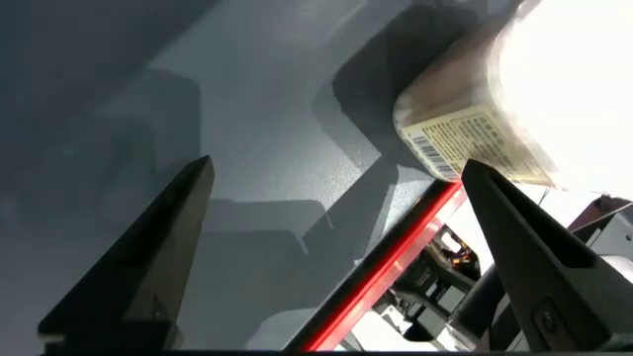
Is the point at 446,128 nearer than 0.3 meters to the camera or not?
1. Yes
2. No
1
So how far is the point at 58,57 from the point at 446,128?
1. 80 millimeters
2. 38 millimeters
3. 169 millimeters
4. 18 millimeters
3
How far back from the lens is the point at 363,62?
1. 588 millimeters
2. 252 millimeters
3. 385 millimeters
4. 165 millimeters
4
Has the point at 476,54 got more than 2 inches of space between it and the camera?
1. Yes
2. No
1
